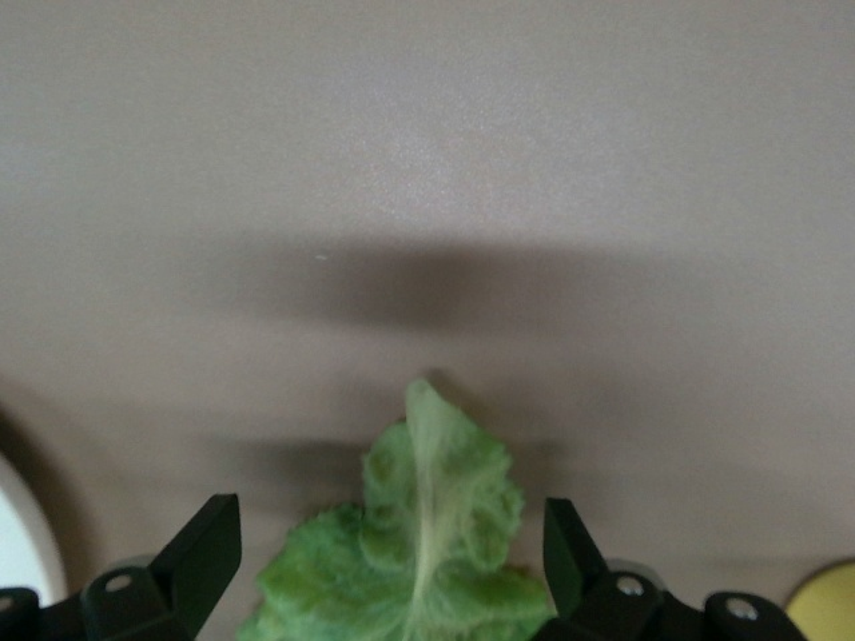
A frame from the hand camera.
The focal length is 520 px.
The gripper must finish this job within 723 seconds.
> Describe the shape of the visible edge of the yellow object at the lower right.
Curved, like part of a circle
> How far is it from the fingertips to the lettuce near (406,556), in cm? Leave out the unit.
4.0
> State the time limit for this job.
723 seconds
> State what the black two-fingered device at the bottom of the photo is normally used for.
Gripping and picking up objects
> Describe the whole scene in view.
A green, crinkled lettuce leaf lies on a plain greyish-beige surface between two black gripper fingers. Part of a white object shows at the lower left edge and part of a yellow object at the lower right. Soft shadows fall across the surface.
